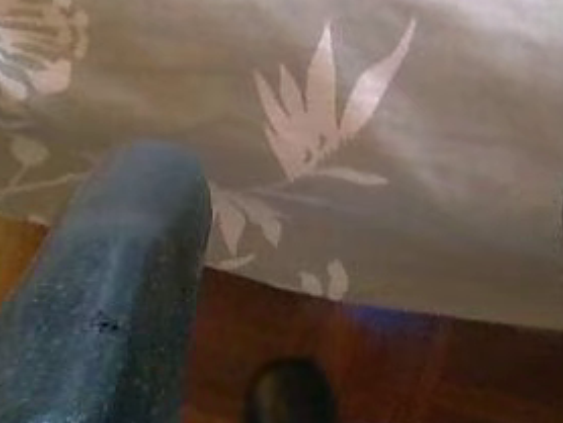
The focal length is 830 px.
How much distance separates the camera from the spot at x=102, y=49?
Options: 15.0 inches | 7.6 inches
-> 7.6 inches
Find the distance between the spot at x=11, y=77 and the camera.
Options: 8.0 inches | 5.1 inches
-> 8.0 inches
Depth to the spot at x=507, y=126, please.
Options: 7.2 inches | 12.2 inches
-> 7.2 inches
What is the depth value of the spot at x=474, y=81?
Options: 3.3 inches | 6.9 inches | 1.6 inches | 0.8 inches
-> 6.9 inches
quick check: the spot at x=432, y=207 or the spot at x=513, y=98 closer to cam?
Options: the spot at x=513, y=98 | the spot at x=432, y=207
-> the spot at x=513, y=98
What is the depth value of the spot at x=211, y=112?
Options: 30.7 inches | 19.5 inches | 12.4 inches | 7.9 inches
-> 7.9 inches
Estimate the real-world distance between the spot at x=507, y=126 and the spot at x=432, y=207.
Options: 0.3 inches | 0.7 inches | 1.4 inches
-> 1.4 inches
